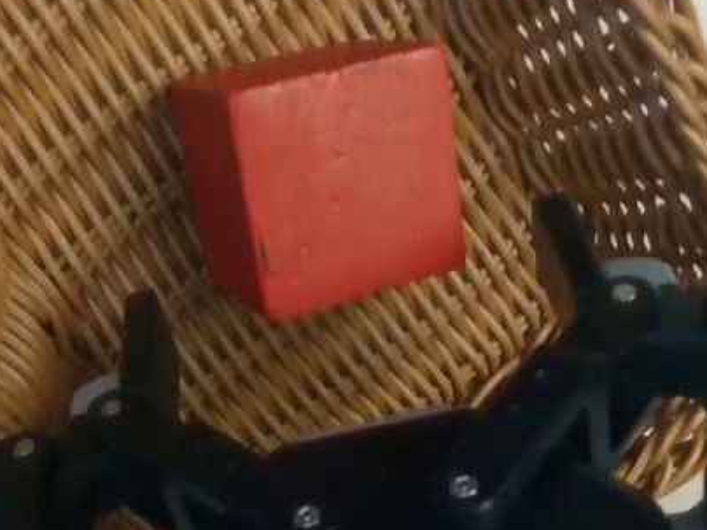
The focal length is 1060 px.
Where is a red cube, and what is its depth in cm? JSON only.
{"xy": [321, 151], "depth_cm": 22.6}
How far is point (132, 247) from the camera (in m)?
0.28
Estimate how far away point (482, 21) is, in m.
0.27
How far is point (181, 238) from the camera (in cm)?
27.7
